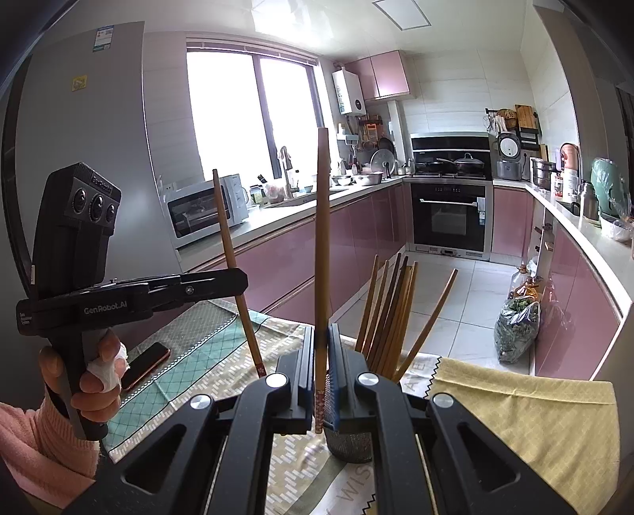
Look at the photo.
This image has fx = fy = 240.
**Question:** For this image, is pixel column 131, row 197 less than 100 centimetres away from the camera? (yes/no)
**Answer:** Yes.

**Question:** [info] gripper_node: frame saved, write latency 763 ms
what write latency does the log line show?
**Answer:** 763 ms

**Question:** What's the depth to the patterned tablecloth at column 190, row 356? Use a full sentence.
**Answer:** The depth of the patterned tablecloth at column 190, row 356 is 43.2 centimetres.

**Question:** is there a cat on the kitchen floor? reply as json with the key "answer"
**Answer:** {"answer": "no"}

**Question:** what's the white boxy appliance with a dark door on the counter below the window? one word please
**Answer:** microwave

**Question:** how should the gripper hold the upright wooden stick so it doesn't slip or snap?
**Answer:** pinch it gently but firmly, keep it upright

